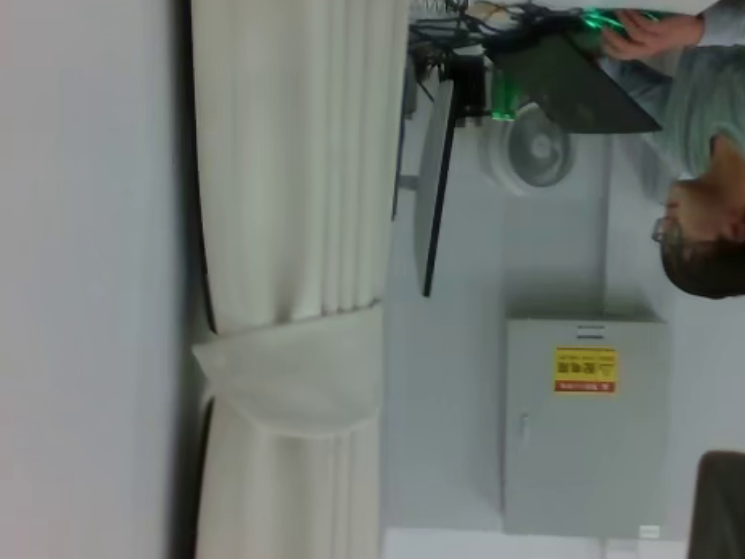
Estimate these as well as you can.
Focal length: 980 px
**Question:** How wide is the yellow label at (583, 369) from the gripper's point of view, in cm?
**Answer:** 22.9

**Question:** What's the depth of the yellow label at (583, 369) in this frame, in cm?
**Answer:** 359.9

